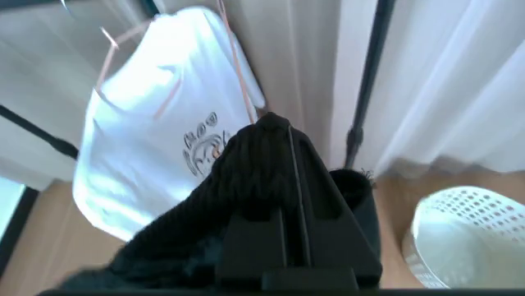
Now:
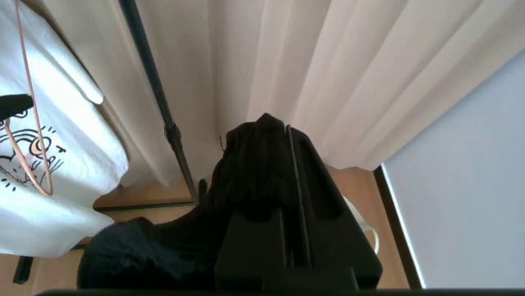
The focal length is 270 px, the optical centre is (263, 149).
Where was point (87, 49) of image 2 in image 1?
[264, 58]
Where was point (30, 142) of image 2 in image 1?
[214, 147]
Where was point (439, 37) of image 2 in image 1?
out of view
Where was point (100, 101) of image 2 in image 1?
[262, 105]
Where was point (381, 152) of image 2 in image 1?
out of view
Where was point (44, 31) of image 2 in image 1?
[235, 46]
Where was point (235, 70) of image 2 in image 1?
[408, 65]
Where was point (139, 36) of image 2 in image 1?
[379, 39]
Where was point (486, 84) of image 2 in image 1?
out of view
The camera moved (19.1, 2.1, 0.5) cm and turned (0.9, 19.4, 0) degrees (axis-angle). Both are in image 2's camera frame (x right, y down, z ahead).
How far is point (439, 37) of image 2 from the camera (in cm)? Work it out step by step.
In image 1: out of view, so can't triangulate
Depth ≈ 69.9 cm
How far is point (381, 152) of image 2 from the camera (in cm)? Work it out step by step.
In image 1: out of view, so can't triangulate
Depth ≈ 135.9 cm
